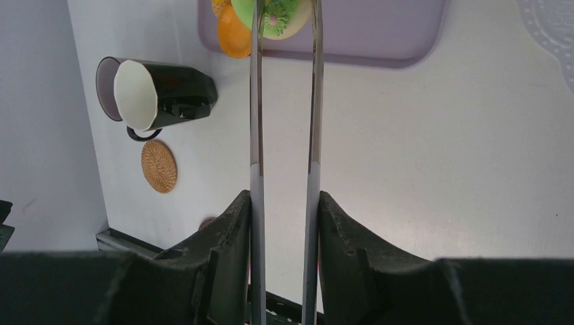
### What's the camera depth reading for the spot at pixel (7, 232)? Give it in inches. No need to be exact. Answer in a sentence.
The estimated depth of the spot at pixel (7, 232) from the camera is 10 inches.

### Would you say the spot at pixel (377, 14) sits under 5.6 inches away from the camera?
no

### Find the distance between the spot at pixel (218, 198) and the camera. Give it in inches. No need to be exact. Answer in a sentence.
The spot at pixel (218, 198) lies at roughly 19 inches from the camera.

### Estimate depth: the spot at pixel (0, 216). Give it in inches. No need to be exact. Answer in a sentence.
Along the camera's viewing axis, the spot at pixel (0, 216) is 11 inches out.

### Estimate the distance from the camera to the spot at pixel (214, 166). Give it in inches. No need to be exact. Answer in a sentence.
The spot at pixel (214, 166) sits 18 inches from the camera.

